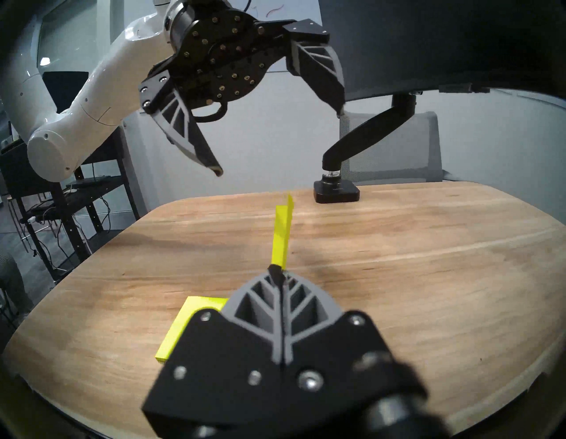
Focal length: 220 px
How far from the camera would you say the black arm stand at <368, 138> is? Use cm. Return JSON.
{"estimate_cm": 42.0}
What is the true 3D distance from the black arm stand at <368, 138> to the surface at <415, 114>? Use cm. Return JSON.
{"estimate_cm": 63.0}
Give me the depth of the surface at <365, 326>. Use cm. Return JSON.
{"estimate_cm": 6.6}
Distance from camera: which is greater, the surface at <146, 99> or the surface at <462, 262>? Return JSON.
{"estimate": "surface at <462, 262>"}
The surface at <447, 99> farther than the surface at <129, 355> by? Use cm. Return JSON.
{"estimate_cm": 130.5}
So which is further, the surface at <182, 139> or the surface at <415, 114>? Return JSON.
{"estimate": "surface at <415, 114>"}
